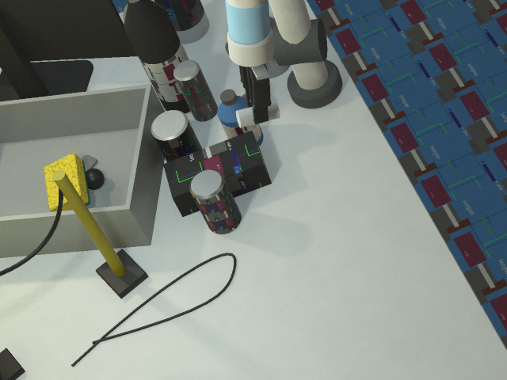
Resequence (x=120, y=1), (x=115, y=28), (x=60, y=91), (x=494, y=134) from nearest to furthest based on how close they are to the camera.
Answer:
1. (x=115, y=28)
2. (x=60, y=91)
3. (x=494, y=134)
4. (x=120, y=1)

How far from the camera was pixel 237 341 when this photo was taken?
227.8cm

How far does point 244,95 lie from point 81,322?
562 millimetres

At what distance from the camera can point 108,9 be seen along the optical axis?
8.244 feet

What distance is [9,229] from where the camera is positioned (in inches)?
96.66

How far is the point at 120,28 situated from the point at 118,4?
56.86 inches

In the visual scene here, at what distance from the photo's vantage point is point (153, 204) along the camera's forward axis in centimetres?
249.1

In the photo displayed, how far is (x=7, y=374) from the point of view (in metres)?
2.35

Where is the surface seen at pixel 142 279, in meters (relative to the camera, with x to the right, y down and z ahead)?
(-0.205, 0.164, 2.405)

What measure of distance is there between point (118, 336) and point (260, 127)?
1.634ft

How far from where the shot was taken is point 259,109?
2.10 m

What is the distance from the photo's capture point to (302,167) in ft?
8.11

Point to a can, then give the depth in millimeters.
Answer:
[174, 135], 2459 millimeters

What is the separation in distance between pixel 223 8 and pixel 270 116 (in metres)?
0.72

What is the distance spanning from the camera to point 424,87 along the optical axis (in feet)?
11.29

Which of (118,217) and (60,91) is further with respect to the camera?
(60,91)

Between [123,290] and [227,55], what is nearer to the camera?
[123,290]

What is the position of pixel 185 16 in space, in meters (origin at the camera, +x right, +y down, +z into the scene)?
(-0.140, -0.359, 2.695)
